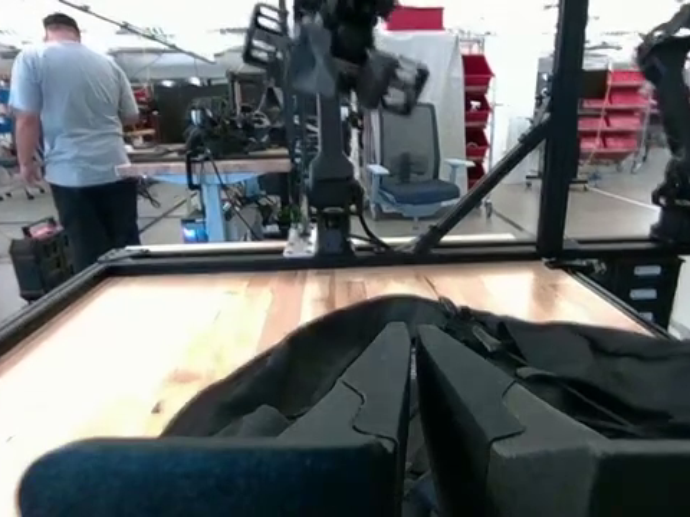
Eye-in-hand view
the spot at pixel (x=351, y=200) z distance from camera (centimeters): 73.6
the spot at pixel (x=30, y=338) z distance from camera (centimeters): 55.8
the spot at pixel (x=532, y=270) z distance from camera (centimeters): 68.9
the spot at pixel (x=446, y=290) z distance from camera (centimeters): 63.4
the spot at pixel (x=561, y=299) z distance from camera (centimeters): 58.3
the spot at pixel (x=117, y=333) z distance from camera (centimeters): 55.3
